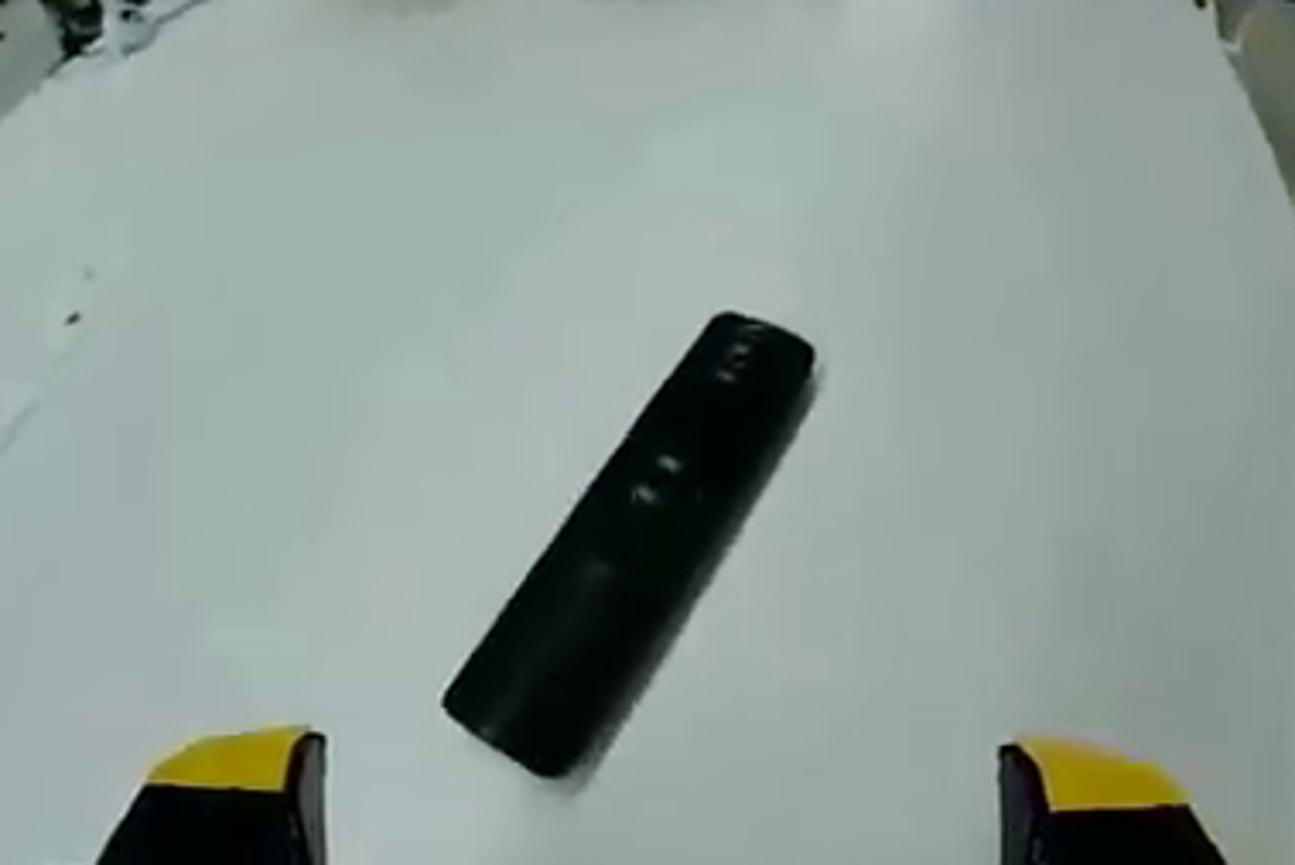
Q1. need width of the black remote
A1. 3.9 cm

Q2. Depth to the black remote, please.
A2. 17.6 cm

